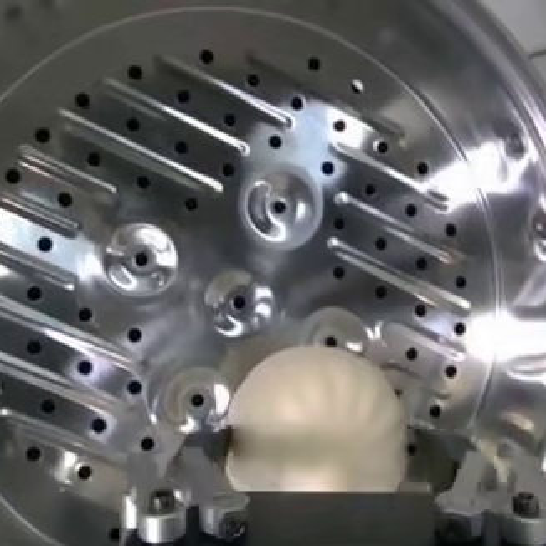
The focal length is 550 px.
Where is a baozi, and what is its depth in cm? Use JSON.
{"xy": [315, 419], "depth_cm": 22.6}
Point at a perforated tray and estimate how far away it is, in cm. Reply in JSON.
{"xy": [262, 201], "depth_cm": 27.2}
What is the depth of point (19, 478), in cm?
25.2
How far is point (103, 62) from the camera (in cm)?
25.3
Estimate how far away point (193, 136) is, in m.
0.264
